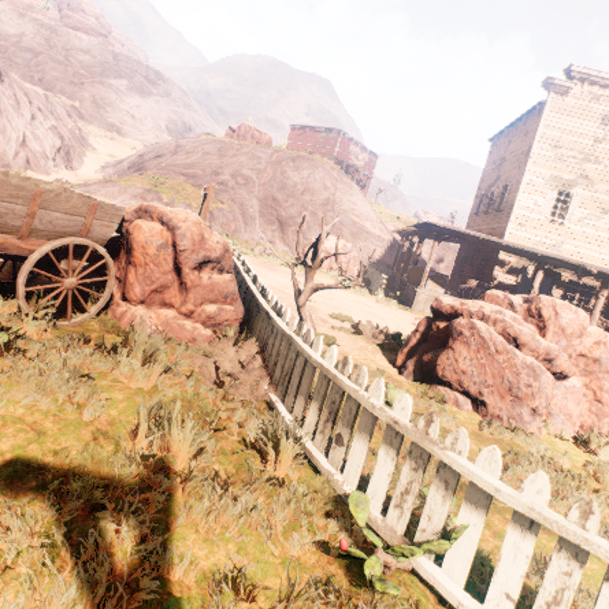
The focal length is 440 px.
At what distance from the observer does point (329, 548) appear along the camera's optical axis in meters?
3.15

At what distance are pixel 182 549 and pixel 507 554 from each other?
191cm

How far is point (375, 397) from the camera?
3.61m

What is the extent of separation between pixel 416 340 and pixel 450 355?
1185 millimetres

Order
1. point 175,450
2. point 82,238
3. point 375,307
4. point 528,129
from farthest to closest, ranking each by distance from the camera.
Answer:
point 528,129 > point 375,307 > point 82,238 > point 175,450

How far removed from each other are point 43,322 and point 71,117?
51.6 m

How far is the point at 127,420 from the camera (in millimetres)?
3924

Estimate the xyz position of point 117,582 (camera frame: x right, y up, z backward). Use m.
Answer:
(-0.89, -1.29, -2.23)

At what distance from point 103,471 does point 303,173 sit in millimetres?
33502

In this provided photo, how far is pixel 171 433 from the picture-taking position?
350 centimetres

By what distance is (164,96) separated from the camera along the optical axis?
63.3m

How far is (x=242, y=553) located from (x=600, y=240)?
2332cm

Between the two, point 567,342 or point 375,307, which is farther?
point 375,307

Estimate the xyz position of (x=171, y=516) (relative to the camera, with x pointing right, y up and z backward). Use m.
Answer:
(-0.85, -1.33, -2.99)

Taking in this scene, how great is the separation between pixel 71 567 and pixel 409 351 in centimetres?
670

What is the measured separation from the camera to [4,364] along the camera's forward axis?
4140 mm

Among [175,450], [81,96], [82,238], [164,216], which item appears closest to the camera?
[175,450]

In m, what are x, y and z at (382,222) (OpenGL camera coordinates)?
(6.88, 7.47, -38.19)

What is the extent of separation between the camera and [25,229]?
4892mm

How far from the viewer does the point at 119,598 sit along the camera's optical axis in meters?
2.35

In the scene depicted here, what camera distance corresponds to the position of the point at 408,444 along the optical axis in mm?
5232

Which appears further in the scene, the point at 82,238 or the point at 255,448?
the point at 82,238

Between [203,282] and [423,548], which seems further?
[203,282]
